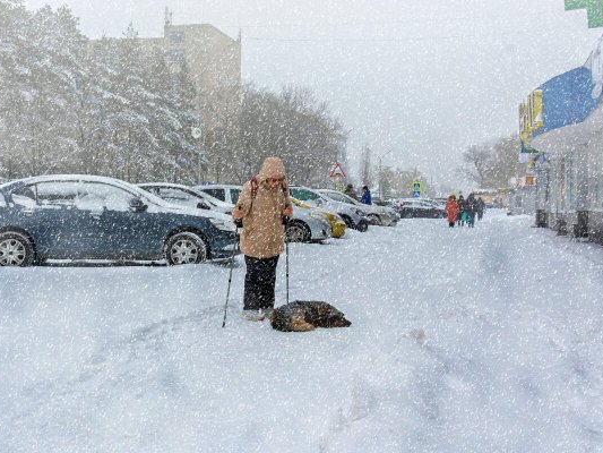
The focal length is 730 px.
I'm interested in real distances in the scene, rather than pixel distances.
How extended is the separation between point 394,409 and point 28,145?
39.5m

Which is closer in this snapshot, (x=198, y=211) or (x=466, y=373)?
(x=466, y=373)

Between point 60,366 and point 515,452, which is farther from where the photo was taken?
point 60,366

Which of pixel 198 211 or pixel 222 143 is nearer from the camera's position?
pixel 198 211

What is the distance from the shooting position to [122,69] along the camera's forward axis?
5418cm

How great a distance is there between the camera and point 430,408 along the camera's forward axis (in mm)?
4456

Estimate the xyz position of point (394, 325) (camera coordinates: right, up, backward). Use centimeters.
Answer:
(89, -95, -705)

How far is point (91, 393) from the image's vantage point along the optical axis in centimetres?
473

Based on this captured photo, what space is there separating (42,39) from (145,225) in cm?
3482

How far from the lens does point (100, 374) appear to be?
518 cm

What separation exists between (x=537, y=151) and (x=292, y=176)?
96.4 ft

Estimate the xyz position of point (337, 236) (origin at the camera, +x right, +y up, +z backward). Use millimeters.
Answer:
(1012, -269, -20553)

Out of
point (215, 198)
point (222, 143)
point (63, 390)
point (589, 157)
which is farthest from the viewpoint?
point (222, 143)

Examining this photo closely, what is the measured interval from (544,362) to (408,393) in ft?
4.76

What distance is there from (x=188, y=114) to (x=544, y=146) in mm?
38703

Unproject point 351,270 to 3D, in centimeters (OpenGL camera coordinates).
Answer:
(85, -74, -1249)

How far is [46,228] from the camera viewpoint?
36.8 feet

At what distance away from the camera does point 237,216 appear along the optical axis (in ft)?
23.7

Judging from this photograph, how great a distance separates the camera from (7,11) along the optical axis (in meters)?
39.3

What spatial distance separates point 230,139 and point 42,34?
2014 cm

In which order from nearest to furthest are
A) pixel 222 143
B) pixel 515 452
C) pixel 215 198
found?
pixel 515 452 < pixel 215 198 < pixel 222 143

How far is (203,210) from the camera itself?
11903 millimetres

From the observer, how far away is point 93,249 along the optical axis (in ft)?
37.1
